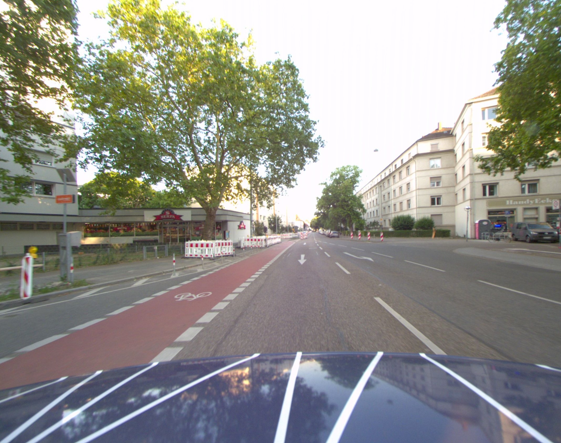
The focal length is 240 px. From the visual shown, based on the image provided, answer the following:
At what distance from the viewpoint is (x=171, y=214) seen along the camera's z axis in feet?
79.6

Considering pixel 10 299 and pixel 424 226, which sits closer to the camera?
pixel 10 299

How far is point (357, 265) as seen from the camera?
1042 centimetres

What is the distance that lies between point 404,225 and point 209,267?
32.1 metres

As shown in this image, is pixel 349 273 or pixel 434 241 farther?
pixel 434 241

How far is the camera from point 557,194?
23.4 meters

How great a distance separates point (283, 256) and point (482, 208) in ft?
85.6

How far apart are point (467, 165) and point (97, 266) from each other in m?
38.0

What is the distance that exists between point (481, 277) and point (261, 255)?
13.4 metres

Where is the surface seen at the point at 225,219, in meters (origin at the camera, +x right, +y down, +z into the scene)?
(-5.41, -0.16, 24.97)

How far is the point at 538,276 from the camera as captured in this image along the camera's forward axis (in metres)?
7.37

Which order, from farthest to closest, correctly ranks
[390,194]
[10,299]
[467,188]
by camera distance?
1. [390,194]
2. [467,188]
3. [10,299]

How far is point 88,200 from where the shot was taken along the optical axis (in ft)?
170

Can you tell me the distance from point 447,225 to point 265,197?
93.8ft

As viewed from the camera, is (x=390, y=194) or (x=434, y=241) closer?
(x=434, y=241)

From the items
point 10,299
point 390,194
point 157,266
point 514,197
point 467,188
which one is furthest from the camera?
point 390,194

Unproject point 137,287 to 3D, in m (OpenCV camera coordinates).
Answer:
(-4.77, 2.26, 8.45)

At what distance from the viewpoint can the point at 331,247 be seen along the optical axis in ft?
71.1

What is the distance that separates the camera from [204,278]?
9523mm

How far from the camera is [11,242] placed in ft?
69.7

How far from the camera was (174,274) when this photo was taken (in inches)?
440

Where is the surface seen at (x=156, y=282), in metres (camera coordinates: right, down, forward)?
(-4.50, 2.28, 9.16)

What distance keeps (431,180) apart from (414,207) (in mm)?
4998
